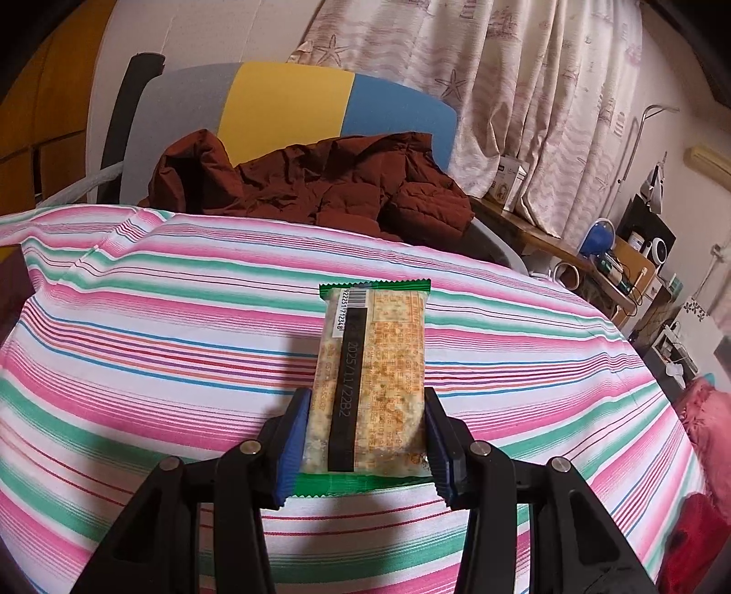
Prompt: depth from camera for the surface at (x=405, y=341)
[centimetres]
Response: About 12.6 cm.

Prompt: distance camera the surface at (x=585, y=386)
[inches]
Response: About 9.4 in.

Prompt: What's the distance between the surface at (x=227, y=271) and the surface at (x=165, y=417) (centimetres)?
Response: About 14.7 cm.

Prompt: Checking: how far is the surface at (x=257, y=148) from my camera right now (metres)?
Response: About 0.681 m.

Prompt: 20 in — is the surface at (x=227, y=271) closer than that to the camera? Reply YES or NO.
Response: YES.

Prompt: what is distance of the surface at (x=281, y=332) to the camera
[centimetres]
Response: About 19.1 cm.

